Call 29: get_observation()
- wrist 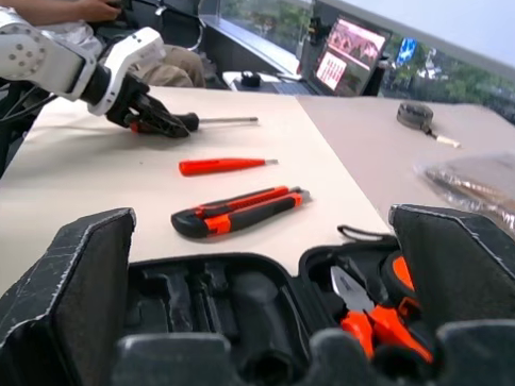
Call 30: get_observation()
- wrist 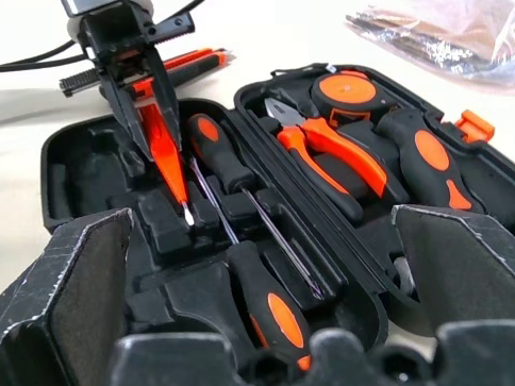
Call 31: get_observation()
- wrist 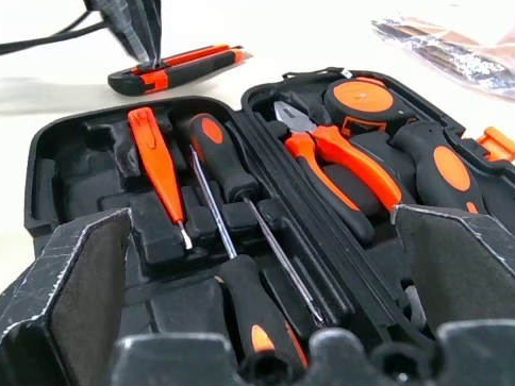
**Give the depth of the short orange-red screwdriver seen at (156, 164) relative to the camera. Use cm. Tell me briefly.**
Close to 26.6 centimeters.

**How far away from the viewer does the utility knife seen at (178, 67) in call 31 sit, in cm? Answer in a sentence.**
It's roughly 39.5 centimeters from the lens.

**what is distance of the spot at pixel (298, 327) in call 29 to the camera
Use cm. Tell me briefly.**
About 27.5 centimeters from the camera.

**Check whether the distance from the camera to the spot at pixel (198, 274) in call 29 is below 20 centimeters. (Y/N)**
N

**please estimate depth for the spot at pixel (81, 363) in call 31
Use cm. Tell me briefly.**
Somewhere near 6.2 centimeters.

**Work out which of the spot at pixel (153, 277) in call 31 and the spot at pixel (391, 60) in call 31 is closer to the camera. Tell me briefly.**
The spot at pixel (153, 277) in call 31, I think.

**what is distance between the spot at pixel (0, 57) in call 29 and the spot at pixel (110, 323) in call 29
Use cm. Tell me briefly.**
Best guess: 40.8 centimeters.

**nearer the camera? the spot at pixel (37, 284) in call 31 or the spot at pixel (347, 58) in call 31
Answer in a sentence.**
It looks like the spot at pixel (37, 284) in call 31 is nearer.

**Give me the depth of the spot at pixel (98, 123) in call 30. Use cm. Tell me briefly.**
Estimated at 31.4 centimeters.

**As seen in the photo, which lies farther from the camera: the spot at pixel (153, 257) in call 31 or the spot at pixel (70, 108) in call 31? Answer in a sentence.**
My answer is the spot at pixel (70, 108) in call 31.

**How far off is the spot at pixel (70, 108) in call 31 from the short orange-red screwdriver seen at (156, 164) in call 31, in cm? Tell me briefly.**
Estimated: 14.5 centimeters.

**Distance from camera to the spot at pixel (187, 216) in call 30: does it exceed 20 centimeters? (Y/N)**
Y

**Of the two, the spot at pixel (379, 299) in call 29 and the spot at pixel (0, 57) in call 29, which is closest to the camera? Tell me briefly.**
The spot at pixel (379, 299) in call 29, I think.

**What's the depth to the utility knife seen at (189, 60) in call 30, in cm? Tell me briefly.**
43.7 centimeters from the camera.

